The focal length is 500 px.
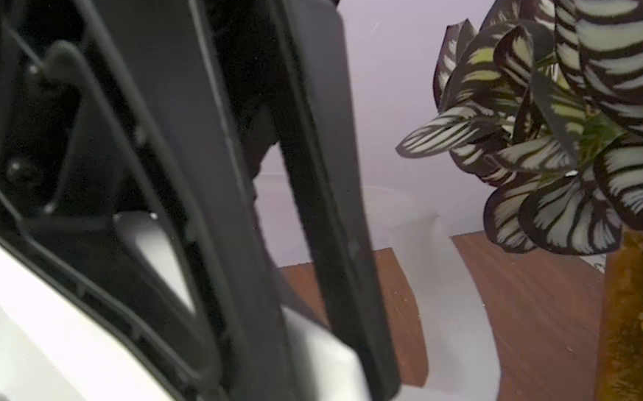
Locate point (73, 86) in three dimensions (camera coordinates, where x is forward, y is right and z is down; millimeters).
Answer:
(86, -44, -19)

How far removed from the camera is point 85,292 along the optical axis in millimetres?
85

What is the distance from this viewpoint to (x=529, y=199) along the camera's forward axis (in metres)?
0.24

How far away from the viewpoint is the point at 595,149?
219mm

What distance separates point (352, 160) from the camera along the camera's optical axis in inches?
4.10

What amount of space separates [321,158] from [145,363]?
1.91 inches

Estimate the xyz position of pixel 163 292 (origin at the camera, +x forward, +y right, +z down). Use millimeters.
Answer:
(89, -30, 16)

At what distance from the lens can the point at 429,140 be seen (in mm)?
270

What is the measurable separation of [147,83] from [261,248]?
29mm

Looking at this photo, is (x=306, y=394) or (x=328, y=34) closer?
(x=306, y=394)

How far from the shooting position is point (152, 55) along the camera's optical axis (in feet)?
0.25

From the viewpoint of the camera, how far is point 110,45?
7.1 centimetres

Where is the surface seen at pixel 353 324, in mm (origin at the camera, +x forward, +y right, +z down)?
(92, 6, 22)

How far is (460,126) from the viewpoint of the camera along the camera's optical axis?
0.870 feet

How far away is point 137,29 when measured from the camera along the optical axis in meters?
0.07

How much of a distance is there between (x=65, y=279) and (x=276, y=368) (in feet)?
0.15

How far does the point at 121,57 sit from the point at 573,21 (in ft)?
0.60

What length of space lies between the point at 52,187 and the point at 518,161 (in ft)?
0.66

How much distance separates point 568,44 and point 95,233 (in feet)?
0.62

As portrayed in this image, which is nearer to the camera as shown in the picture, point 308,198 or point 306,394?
point 306,394
